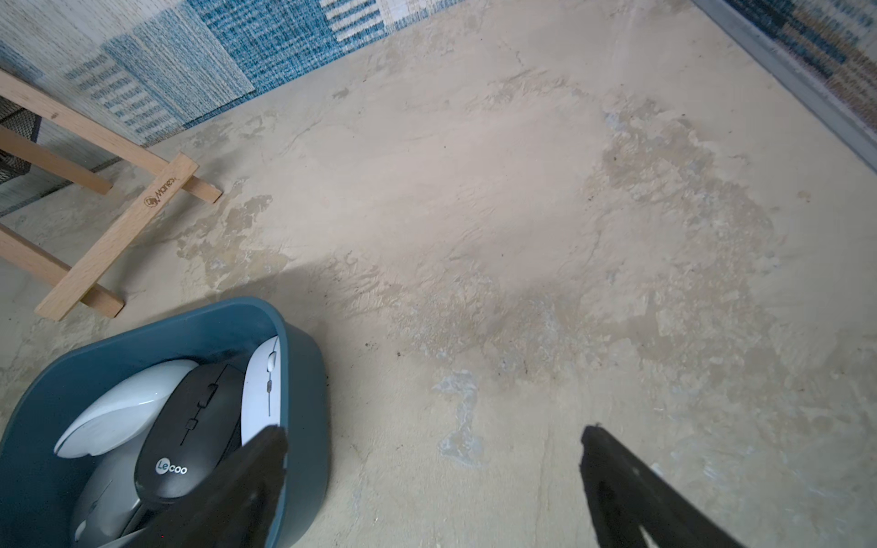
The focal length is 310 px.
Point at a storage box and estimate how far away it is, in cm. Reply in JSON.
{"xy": [220, 332], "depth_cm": 25.2}
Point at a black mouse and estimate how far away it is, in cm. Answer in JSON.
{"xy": [193, 436], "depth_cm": 22.6}
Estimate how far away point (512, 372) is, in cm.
22.0
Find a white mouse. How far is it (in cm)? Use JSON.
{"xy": [123, 412], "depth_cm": 23.5}
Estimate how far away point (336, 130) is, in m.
0.365
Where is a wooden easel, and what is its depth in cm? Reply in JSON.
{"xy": [74, 282], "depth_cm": 30.3}
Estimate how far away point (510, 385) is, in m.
0.217
